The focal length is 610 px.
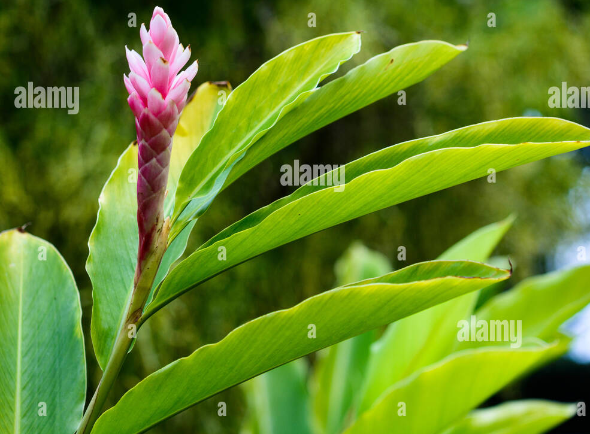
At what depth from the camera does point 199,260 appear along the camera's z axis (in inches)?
13.1

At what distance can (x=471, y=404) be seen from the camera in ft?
1.77

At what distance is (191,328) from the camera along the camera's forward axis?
66.3 inches

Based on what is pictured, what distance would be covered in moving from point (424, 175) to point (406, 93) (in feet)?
5.33

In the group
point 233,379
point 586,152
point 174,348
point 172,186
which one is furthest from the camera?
point 586,152

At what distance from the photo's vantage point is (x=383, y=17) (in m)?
1.88

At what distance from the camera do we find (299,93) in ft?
1.17

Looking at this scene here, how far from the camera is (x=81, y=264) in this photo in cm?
163

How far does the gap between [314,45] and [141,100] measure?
0.35ft

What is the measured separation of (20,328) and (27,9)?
151 cm

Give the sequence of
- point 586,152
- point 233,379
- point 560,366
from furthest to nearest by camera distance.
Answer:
point 560,366 > point 586,152 > point 233,379

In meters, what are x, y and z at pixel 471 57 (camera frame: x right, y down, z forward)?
(0.54, -0.49, 1.84)

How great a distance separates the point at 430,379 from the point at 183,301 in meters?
1.25

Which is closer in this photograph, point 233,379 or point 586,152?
point 233,379

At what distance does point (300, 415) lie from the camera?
2.69ft

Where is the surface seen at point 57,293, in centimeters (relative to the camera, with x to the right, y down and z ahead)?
(-16, 5, 41)

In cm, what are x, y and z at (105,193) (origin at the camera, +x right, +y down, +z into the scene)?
(-13, -2, 42)

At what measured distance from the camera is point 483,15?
2029 millimetres

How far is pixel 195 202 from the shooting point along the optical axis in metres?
0.36

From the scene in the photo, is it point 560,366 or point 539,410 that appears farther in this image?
point 560,366

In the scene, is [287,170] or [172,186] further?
[287,170]

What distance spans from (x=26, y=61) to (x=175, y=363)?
1583mm
